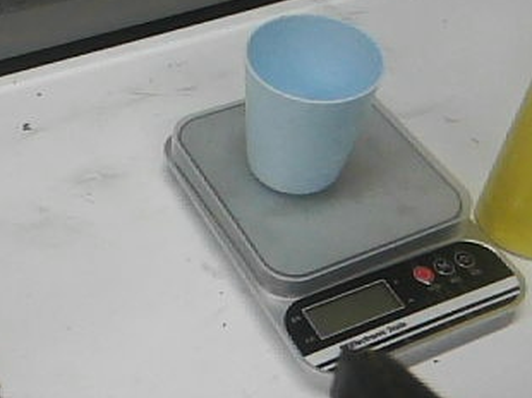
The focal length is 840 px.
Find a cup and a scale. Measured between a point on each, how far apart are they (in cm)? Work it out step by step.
Cup: pixel (311, 66), depth: about 48.1 cm
Scale: pixel (376, 259), depth: about 47.5 cm
Difference in the image plane: about 11.6 cm
Depth difference = 48.1 - 47.5 = 0.6 cm
Straight-line distance = sqrt(difference in the image plane^2 + depth difference^2) = sqrt(11.6^2 + 0.6^2) = 11.6 cm
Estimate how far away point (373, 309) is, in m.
0.46
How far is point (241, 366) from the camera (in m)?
0.46
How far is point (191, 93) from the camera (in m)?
0.61
